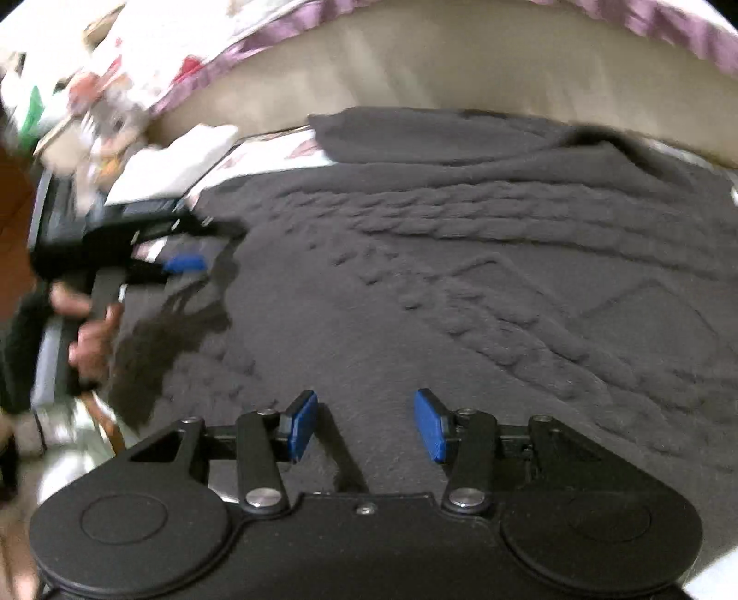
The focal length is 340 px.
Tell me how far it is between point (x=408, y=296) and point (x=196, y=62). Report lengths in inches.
It comes to 27.9 inches.
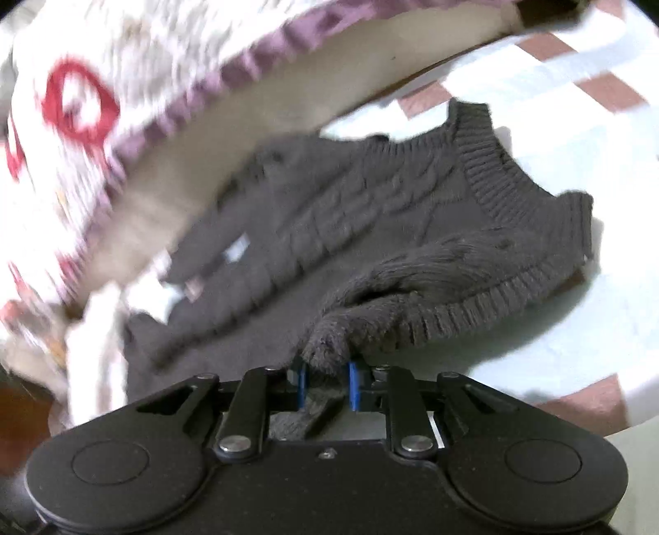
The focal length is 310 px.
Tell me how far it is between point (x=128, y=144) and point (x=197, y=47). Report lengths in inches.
It comes to 7.3 inches.
